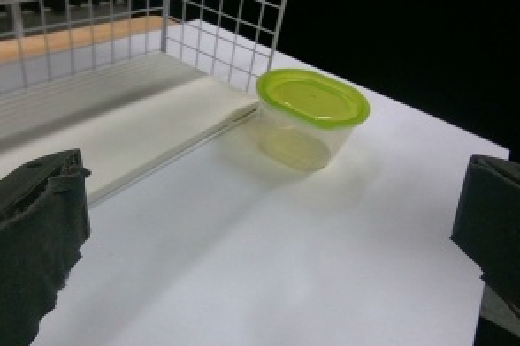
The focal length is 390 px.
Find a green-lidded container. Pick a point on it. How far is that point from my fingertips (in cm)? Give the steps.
Where the fingertips would meet: at (268, 179), depth ≈ 11.4 cm
Green-lidded container: at (313, 108), depth ≈ 33.8 cm
Ahead = object depth - fingertip depth = 33.8 - 11.4 = 22.4 cm
Right of the fingertips ≈ 5.9 cm
Down from the fingertips ≈ -4.7 cm
Straight-line distance = sqrt(ahead^2 + right^2 + down^2) = sqrt(22.4^2 + 5.9^2 + (-4.7)^2) = 23.6 cm
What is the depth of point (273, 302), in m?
0.24
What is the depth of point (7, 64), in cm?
40.8
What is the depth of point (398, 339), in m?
0.23
